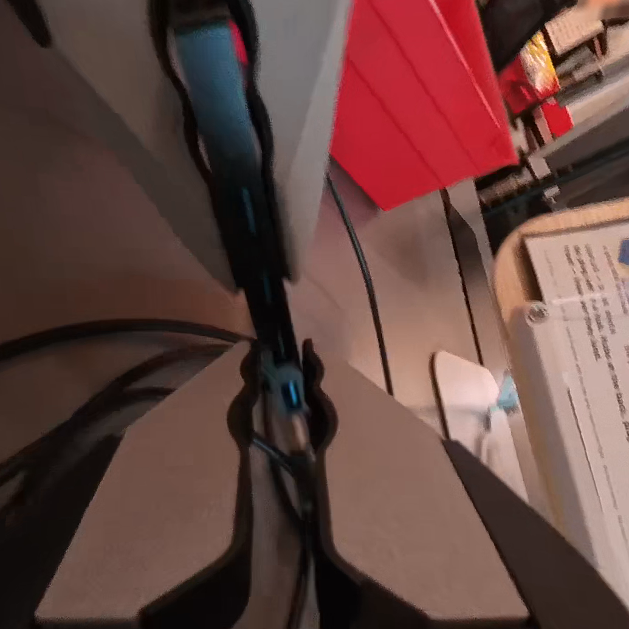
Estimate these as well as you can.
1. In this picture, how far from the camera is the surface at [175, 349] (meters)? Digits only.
0.178
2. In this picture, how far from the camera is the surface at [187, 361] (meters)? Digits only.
0.193
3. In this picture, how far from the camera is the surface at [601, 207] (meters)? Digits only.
0.364
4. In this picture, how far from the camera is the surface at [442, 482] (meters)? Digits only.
0.083
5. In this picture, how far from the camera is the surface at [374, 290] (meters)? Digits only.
0.367
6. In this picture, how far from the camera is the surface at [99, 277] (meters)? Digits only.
0.175
